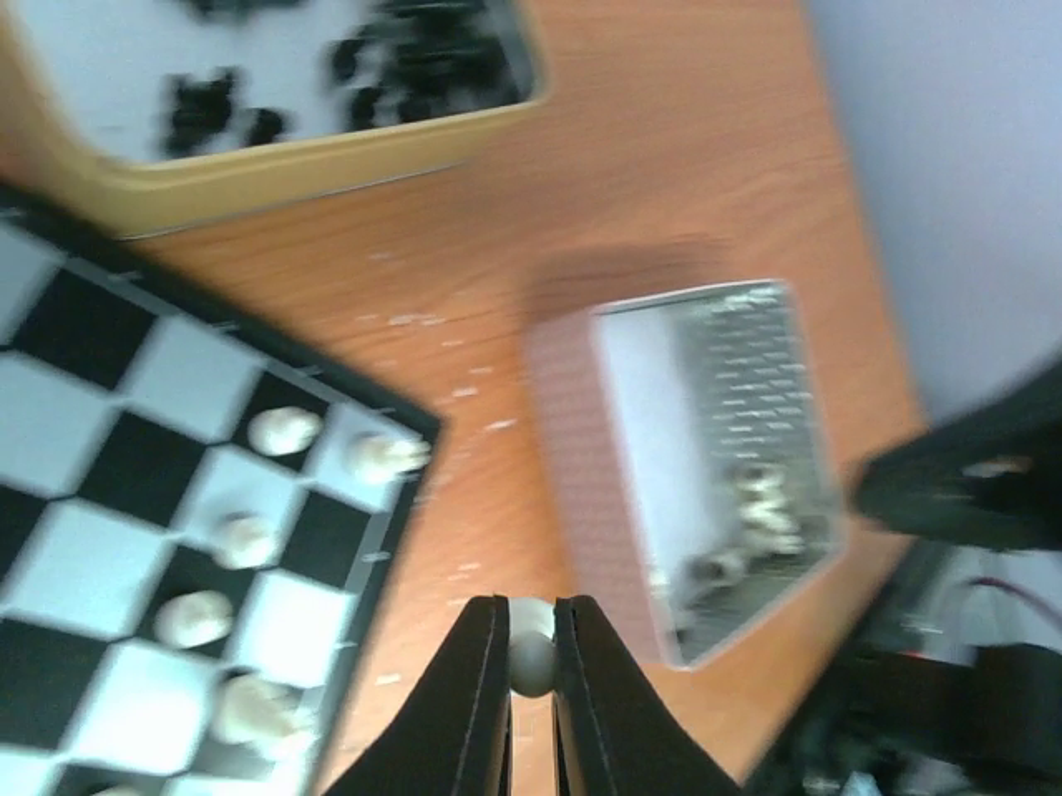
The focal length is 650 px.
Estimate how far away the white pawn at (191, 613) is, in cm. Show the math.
Real size ≈ 1.6 cm
Edges: (188, 593), (198, 645)
Size in pixels = √((198 - 188)² + (645 - 593)²) = 53 px
Distance = focal length · real size / size in pixels = 650 · 1.6 / 53 = 19.6 cm
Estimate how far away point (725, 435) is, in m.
0.41
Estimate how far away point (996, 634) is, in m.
0.65
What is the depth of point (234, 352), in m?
0.22
